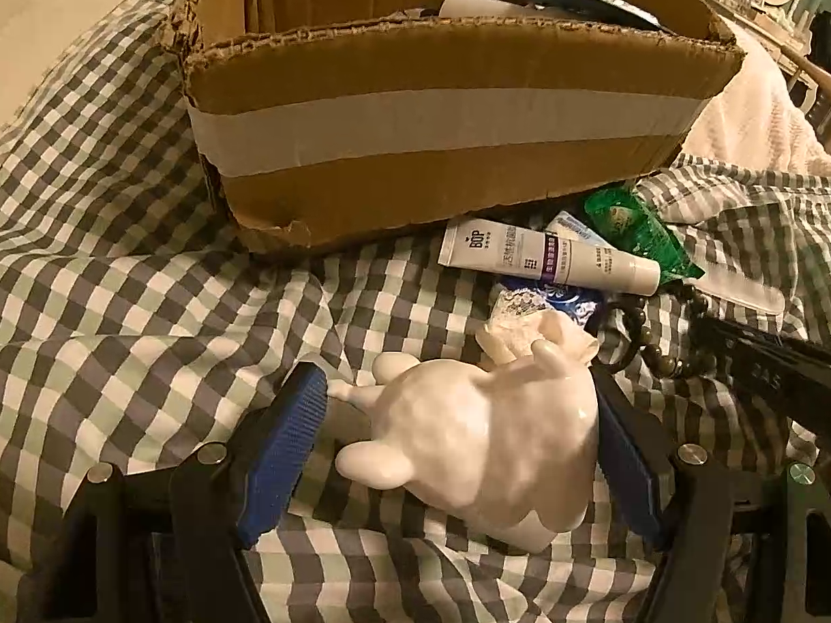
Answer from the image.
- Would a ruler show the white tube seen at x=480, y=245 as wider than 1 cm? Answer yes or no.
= Yes.
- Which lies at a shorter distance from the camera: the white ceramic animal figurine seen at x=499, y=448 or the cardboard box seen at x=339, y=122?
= white ceramic animal figurine
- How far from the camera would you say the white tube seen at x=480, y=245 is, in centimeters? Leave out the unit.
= 20.9
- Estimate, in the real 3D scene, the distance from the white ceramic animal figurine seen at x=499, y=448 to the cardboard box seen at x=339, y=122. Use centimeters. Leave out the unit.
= 10.9
